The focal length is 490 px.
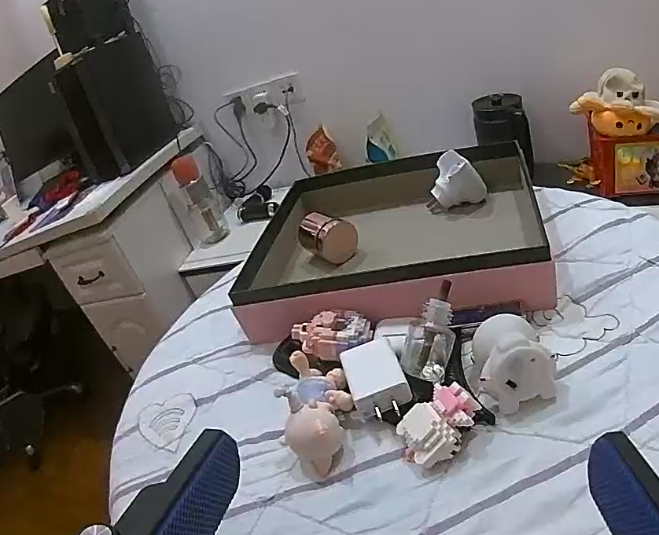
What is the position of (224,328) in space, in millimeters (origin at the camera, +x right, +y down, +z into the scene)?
(-110, 62, 494)

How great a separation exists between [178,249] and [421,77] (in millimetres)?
830

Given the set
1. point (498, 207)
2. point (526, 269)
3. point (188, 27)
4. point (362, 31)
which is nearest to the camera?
point (526, 269)

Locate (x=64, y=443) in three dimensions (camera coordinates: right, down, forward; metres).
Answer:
(-1.054, 0.638, 1.588)

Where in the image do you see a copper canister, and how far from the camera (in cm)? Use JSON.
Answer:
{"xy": [328, 235], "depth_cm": 50.3}

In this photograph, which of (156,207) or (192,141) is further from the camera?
(192,141)

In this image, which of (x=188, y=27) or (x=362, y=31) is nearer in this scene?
(x=362, y=31)

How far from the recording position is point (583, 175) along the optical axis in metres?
1.126

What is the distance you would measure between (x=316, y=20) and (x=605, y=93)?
0.775 meters

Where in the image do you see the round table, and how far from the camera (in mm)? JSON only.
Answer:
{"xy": [498, 524], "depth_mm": 235}

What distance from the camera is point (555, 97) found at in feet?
3.756

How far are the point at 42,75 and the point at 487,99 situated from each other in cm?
143.6

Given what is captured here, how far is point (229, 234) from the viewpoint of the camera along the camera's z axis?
138.8 cm

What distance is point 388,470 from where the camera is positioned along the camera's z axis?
11.63 inches

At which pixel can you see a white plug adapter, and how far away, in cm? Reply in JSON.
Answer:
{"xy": [458, 182], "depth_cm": 51.6}

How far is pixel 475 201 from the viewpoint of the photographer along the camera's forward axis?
53.3cm

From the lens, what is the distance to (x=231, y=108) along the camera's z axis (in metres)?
1.435

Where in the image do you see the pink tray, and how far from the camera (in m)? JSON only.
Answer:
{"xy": [395, 296], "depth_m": 0.394}

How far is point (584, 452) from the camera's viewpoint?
0.821ft

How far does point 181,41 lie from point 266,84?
329 millimetres

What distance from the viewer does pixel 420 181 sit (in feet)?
1.887
